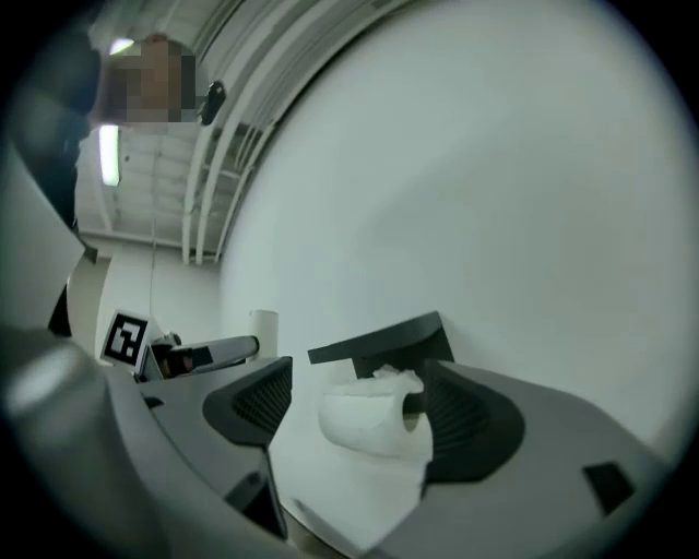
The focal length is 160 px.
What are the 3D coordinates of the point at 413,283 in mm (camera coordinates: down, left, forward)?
(7, -91, 242)

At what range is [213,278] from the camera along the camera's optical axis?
179.1 centimetres

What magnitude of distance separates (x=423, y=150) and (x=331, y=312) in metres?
0.37

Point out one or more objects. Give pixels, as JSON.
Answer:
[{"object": "holder", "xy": [388, 343]}, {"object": "roll", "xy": [371, 420]}]

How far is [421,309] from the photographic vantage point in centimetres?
23.0

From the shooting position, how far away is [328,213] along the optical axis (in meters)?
0.40

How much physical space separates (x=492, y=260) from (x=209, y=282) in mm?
2596

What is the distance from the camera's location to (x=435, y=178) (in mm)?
229

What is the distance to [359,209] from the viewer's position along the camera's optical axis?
0.33 meters

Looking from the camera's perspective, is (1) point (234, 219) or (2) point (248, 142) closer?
(2) point (248, 142)

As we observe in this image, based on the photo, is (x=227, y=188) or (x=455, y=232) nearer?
(x=455, y=232)

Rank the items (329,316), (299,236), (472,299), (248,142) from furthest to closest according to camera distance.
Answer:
(248,142)
(299,236)
(329,316)
(472,299)

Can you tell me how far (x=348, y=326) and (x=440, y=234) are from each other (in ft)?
0.75

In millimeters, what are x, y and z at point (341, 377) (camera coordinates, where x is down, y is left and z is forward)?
(199, 24, 304)

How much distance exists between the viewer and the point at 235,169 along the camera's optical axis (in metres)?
1.09

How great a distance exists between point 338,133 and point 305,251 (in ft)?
1.30

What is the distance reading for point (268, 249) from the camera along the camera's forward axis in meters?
0.63

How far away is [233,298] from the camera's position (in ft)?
3.38
